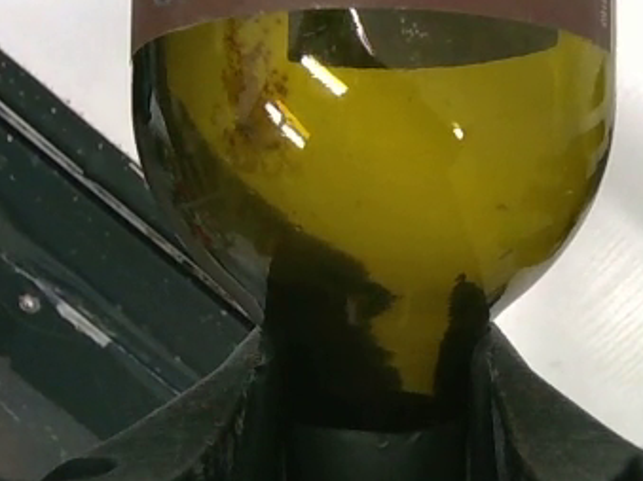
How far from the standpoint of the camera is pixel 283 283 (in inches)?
4.05

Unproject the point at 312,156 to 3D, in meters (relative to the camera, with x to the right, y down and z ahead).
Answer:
(-0.001, -0.010, 0.091)

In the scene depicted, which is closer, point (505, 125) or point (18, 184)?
point (505, 125)

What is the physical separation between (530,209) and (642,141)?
11.13 inches

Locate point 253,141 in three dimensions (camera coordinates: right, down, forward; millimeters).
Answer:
(-8, -12, 94)

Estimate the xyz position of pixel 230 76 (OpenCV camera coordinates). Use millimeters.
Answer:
(-11, -20, 92)

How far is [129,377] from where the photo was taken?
459mm

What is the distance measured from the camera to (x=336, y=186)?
3.62 inches

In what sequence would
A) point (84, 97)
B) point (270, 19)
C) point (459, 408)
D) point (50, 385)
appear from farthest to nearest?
point (50, 385) → point (84, 97) → point (459, 408) → point (270, 19)

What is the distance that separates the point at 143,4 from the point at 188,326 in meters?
0.35

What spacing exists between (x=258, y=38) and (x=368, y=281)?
1.32 inches

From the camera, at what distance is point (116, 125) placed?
0.41 meters

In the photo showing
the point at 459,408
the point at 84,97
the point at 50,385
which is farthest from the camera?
the point at 50,385

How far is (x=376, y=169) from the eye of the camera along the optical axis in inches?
3.55

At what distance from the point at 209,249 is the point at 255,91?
26mm

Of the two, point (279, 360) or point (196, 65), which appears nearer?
point (196, 65)

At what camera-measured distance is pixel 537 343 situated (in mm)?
393

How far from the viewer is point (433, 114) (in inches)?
3.46

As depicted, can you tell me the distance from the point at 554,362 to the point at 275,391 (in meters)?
0.31

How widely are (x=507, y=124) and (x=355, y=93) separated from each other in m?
0.02

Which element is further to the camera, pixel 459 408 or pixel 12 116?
pixel 12 116

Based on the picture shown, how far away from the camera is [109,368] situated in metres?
0.46

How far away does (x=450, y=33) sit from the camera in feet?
0.28
